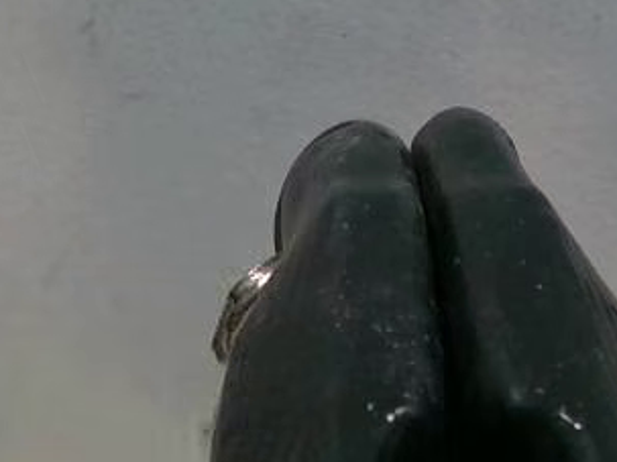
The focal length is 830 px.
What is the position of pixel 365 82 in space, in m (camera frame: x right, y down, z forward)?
(0.019, -0.050, 0.275)

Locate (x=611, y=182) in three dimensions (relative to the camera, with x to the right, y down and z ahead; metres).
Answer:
(0.094, -0.015, 0.252)

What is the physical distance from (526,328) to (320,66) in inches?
8.95

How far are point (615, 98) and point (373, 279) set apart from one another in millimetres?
199

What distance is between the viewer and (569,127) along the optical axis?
25.0cm

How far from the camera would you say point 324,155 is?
0.089 metres

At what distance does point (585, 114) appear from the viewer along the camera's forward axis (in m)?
0.246

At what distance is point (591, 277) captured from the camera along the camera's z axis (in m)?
0.069

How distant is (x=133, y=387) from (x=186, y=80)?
16.6 centimetres

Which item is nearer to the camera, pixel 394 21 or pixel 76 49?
pixel 394 21

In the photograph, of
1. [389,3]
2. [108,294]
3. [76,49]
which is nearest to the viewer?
[389,3]

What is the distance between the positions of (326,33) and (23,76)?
0.144 metres

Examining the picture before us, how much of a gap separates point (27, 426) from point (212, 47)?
262 millimetres

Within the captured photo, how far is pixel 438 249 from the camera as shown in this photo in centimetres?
7.3

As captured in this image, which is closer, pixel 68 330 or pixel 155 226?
pixel 155 226

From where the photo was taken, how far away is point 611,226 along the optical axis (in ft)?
0.848

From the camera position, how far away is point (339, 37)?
0.891 feet

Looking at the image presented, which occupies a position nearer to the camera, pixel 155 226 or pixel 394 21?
pixel 394 21

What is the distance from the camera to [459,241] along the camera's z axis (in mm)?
71

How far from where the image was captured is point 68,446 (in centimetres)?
45.3

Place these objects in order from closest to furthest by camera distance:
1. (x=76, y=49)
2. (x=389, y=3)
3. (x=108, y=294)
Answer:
1. (x=389, y=3)
2. (x=76, y=49)
3. (x=108, y=294)

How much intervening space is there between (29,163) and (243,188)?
109 millimetres

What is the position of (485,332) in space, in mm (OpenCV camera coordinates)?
(13, 8, 63)
